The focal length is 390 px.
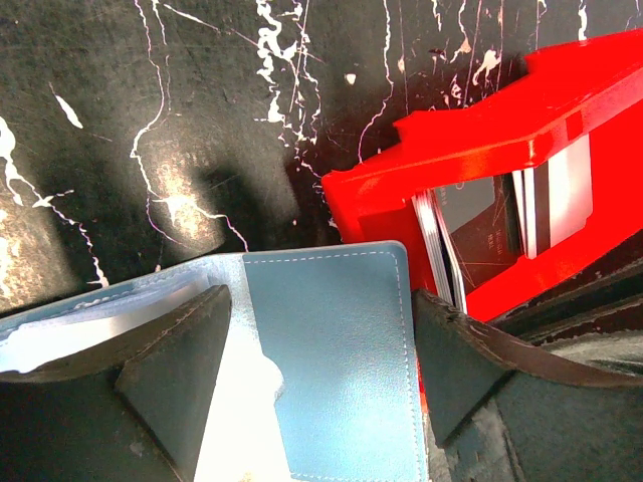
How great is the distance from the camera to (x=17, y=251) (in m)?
0.121

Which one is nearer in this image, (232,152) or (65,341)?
(65,341)

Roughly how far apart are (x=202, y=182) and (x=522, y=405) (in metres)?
0.120

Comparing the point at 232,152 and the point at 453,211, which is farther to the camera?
the point at 453,211

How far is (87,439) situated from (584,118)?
153mm

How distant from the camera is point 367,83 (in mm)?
165

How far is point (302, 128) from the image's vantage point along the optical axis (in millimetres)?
156

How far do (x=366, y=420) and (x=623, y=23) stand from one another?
27.7 cm

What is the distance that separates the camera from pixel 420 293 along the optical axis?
5.41 inches

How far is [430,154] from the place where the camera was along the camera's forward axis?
13.0 centimetres

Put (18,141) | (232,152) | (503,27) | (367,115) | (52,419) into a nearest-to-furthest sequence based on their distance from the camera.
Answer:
(52,419) → (18,141) → (232,152) → (367,115) → (503,27)

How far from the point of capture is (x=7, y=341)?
0.392 feet

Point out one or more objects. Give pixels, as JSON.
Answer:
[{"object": "tray", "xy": [472, 141]}]

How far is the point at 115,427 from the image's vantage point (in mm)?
69

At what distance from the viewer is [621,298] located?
113mm

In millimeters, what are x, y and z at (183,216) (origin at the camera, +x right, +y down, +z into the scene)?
(-51, -10, 142)

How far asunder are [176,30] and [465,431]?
14.5 cm

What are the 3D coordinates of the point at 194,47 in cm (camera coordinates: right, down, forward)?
(-4.3, -6.6, 13.1)
